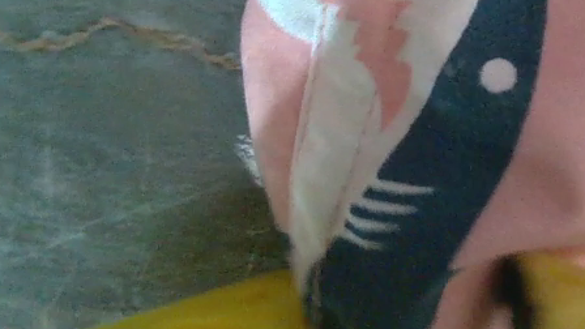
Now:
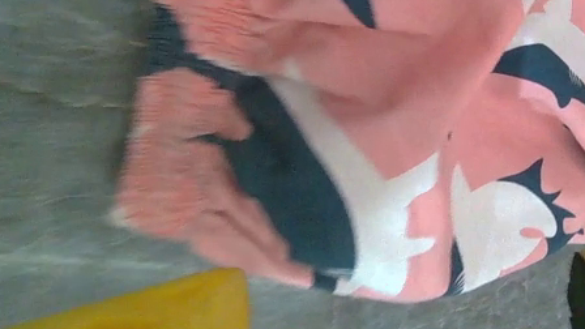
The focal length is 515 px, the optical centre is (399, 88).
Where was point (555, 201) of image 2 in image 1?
out of view
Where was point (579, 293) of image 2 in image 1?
on the gripper
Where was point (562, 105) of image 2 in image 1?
out of view
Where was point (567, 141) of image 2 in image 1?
out of view
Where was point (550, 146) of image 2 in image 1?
out of view
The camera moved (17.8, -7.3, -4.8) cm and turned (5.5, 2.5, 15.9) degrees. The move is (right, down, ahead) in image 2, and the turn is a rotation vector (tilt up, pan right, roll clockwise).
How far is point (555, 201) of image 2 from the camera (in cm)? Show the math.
Match in image 1: out of view, so can't triangulate
Depth by eye ≈ 25.7 cm
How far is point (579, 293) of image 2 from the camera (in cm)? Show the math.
Match in image 1: it moves with the camera, so can't triangulate
Depth by eye ≈ 8.6 cm
